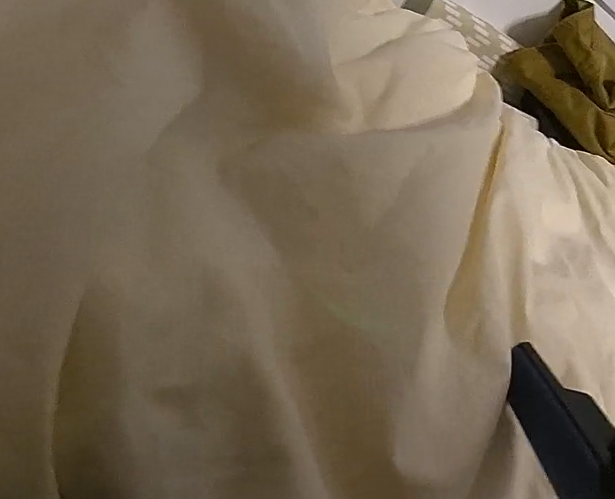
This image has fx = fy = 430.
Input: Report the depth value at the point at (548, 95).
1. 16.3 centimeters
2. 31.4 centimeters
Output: 2. 31.4 centimeters
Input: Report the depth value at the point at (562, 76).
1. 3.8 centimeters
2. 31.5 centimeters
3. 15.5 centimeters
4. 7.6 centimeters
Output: 2. 31.5 centimeters
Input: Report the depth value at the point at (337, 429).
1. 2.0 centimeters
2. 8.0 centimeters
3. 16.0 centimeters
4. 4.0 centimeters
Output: 2. 8.0 centimeters
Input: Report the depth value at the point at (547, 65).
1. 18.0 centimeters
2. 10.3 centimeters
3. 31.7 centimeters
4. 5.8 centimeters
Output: 3. 31.7 centimeters
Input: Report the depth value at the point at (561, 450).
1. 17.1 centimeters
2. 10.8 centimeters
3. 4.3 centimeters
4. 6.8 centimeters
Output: 4. 6.8 centimeters
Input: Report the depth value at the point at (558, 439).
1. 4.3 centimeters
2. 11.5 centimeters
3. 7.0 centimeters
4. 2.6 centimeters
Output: 3. 7.0 centimeters
